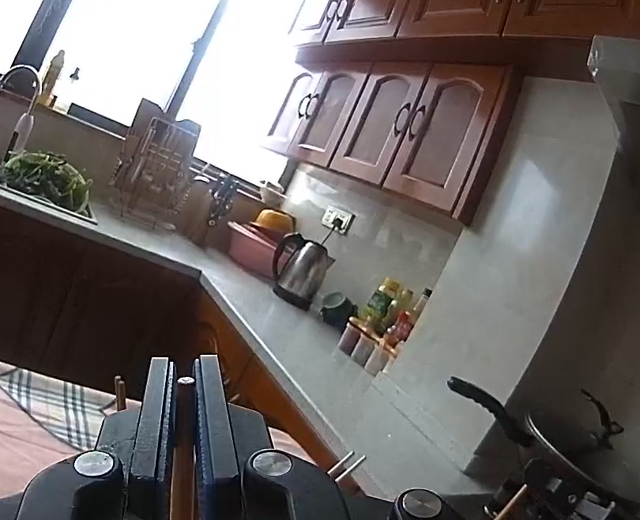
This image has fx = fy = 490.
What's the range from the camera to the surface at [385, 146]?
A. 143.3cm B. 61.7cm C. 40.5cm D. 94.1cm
A

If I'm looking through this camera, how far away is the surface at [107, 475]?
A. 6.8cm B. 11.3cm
A

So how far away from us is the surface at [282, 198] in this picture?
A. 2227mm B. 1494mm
A

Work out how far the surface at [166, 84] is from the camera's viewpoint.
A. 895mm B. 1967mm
B

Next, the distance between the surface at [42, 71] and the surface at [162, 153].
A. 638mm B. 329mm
A

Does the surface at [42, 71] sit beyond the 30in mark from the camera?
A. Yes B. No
A

